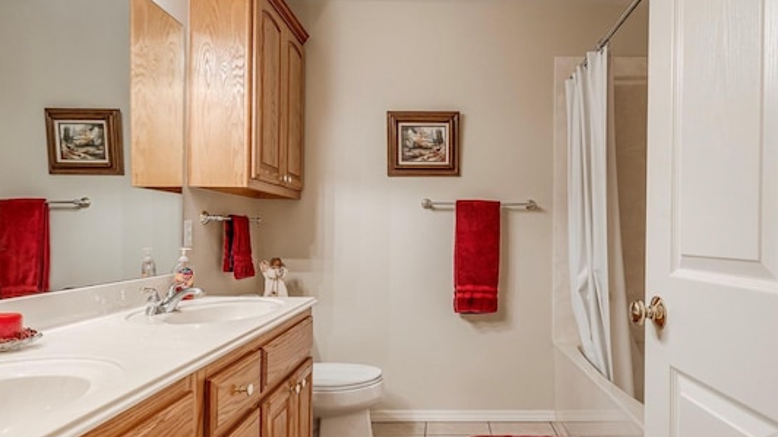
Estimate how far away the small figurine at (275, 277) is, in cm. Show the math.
Opposite edges: (274, 257), (274, 297)
True size ≈ 21.8 cm
Size in pixels = 297 − 257 = 40 px
Focal length ≈ 440 px
Depth = focal length × true size ÷ size in pixels = 440 × 21.8 ÷ 40 = 239.8 cm
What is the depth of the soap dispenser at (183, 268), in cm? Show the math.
Opposite edges: (183, 247), (183, 288)
True size ≈ 14.7 cm
Size in pixels = 288 − 247 = 41 px
Depth = focal length × true size ÷ size in pixels = 440 × 14.7 ÷ 41 = 157.8 cm
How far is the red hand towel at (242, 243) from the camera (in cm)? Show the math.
Opposite edges: (238, 215), (244, 279)
True size ≈ 31.5 cm
Size in pixels = √((244 − 238)² + (279 − 215)²) = 64 px
Depth = focal length × true size ÷ size in pixels = 440 × 31.5 ÷ 64 = 216.6 cm
